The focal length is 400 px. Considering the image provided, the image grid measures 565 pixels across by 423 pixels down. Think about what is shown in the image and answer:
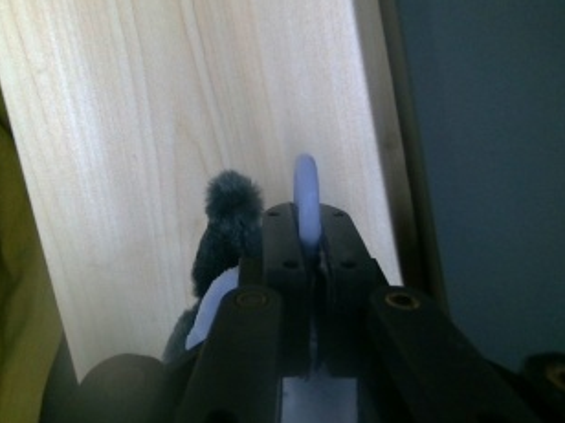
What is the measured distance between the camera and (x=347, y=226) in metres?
0.101

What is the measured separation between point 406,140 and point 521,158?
0.042 metres

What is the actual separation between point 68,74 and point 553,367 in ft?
0.584

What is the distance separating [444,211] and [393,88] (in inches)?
1.97

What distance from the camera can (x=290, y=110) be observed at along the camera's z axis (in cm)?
15.3

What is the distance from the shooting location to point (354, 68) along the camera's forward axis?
0.149 metres

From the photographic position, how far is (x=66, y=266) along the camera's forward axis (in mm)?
170

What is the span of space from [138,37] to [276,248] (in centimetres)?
11.3

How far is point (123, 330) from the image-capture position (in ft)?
0.568

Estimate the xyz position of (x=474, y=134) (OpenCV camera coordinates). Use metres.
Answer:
(0.070, -0.028, 0.148)

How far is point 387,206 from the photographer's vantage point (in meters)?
0.156

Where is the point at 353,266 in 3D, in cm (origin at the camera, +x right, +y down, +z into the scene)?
(1.4, 1.1, 8.3)

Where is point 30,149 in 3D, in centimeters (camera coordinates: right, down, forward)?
(-10.6, -2.6, 16.3)

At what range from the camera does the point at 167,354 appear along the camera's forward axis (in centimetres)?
17.3

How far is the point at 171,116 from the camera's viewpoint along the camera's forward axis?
0.515 ft

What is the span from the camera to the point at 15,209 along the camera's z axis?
220 millimetres

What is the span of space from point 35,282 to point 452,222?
0.227 m

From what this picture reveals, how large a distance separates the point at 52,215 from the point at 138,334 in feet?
0.209
